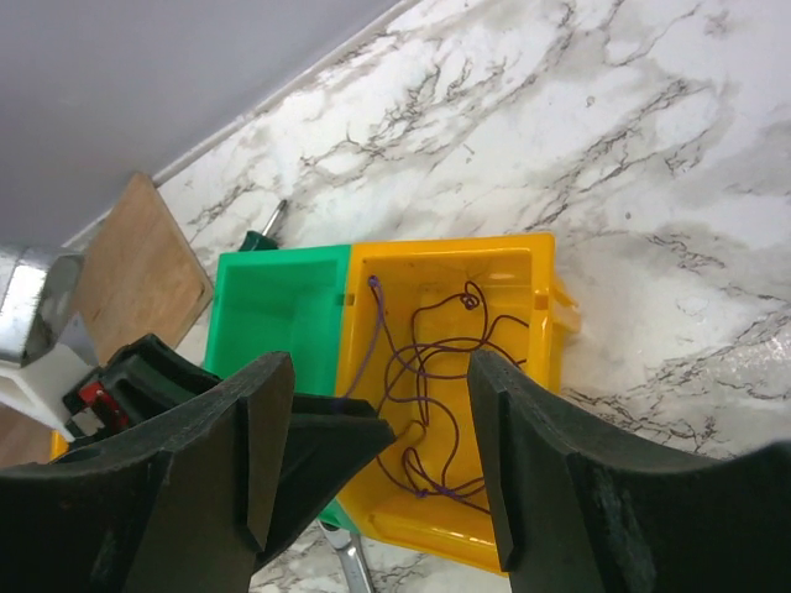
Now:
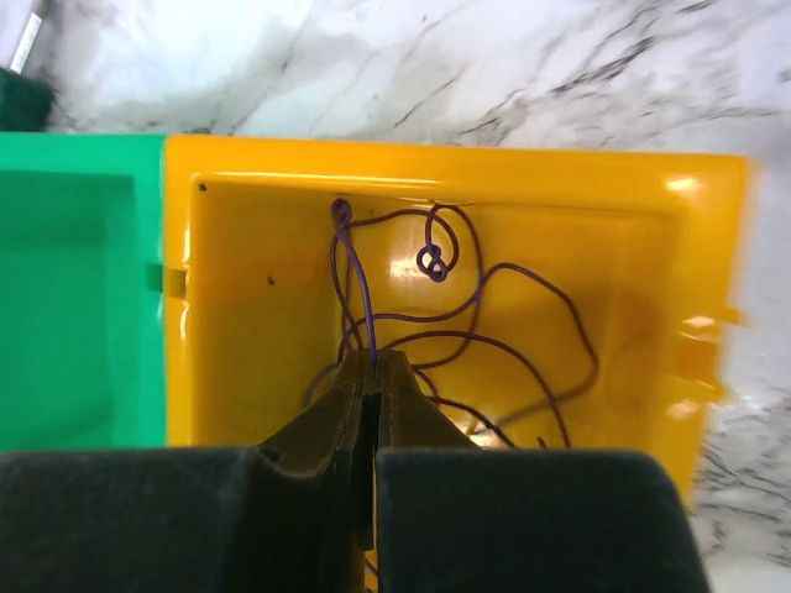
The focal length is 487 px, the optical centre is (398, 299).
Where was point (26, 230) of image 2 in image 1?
[264, 304]
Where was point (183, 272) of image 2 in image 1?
[353, 294]
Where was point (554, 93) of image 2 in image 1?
[525, 230]
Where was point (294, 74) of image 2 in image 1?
[402, 229]
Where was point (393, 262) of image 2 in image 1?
[448, 315]
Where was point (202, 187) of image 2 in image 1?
[364, 261]
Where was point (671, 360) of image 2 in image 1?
[534, 304]
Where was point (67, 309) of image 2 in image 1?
[271, 350]
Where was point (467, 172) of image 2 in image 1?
[462, 247]
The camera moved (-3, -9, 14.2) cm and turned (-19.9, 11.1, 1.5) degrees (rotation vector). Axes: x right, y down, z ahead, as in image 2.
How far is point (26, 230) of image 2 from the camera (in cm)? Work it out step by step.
In image 1: (264, 304)
Lens distortion: small
Corrected for the turn = (264, 304) rotated by (19.9, -11.1, -1.5) degrees = (140, 126)
Parallax in x = 140 − 26 = 114 px
Pixels from centre = 140 − 398 = -258 px
Depth = (focal length × move right − pixels from centre × move ahead) / parallax = (487 × (-3) − (-258) × 14.2) / 114 = (-1461 − (-3663.6)) / 114 = 2202.6 / 114 = 19.3 cm
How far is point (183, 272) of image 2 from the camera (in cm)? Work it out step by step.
In image 1: (353, 294)
Lens distortion: small
Corrected for the turn = (353, 294) rotated by (19.9, -11.1, -1.5) degrees = (245, 115)
Parallax in y = 115 − 272 = -157 px
Pixels from centre = 115 − 299 = -184 px
Depth = (focal length × move down − pixels from centre × move ahead) / parallax = (487 × (-9) − (-184) × 14.2) / (-157) = (-4383 − (-2612.8)) / (-157) = -1770.2 / (-157) = 11.3 cm
